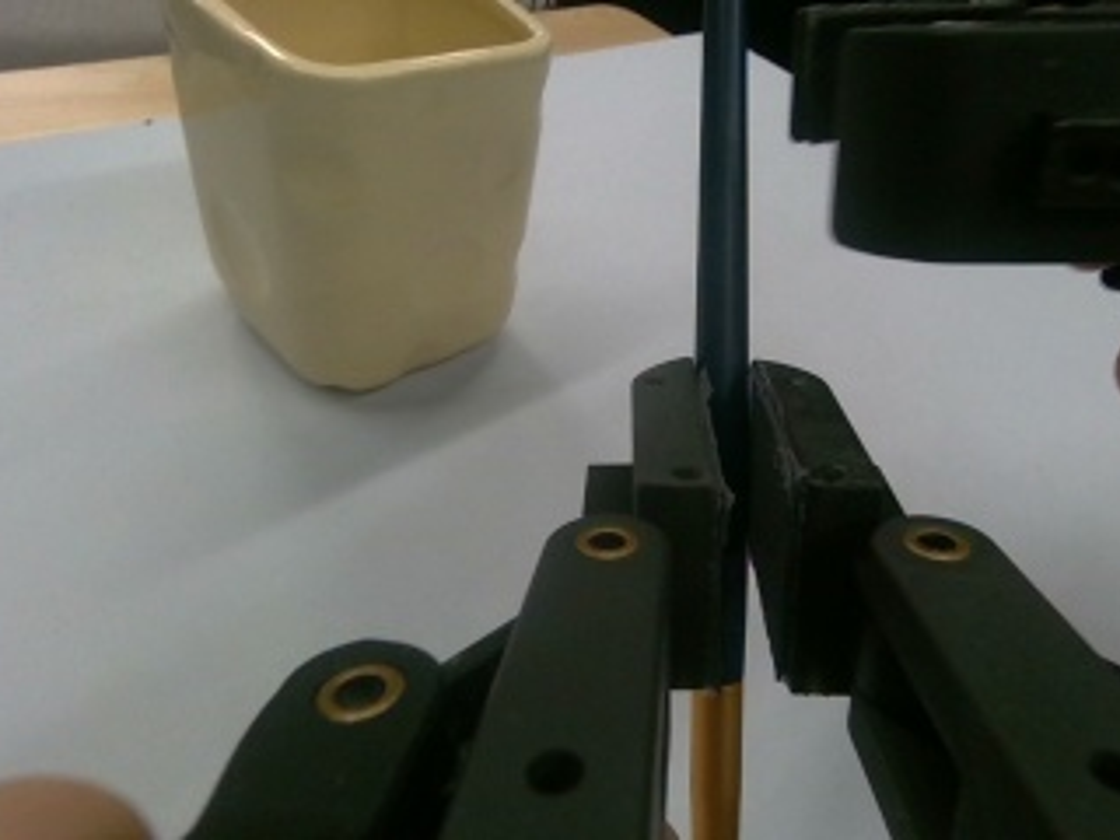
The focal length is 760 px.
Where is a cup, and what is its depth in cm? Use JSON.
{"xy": [355, 99], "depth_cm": 17.6}
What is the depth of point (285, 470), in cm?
22.9
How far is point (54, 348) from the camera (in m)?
0.239
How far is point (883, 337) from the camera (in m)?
0.349
